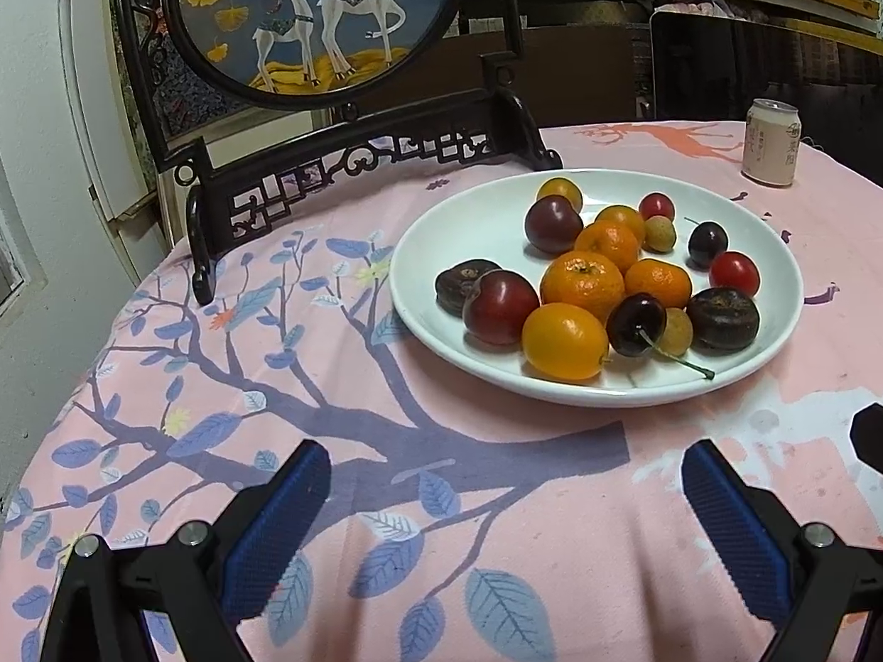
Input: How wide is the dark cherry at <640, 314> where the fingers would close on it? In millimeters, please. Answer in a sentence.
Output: To fit around the dark cherry at <640, 314>, the fingers should spread 30 mm.
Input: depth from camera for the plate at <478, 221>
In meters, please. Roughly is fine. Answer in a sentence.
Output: Along the camera's viewing axis, the plate at <478, 221> is 0.33 m out.
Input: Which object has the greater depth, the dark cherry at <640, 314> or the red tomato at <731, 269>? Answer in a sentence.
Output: When the dark cherry at <640, 314> and the red tomato at <731, 269> are compared by camera distance, the farther is the red tomato.
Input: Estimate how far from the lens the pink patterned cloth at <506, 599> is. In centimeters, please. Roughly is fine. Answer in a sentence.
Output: The camera is separated from the pink patterned cloth at <506, 599> by 14 cm.
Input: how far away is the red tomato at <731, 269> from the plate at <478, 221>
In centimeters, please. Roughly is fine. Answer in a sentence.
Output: The estimated distance from the red tomato at <731, 269> to the plate at <478, 221> is 19 cm.
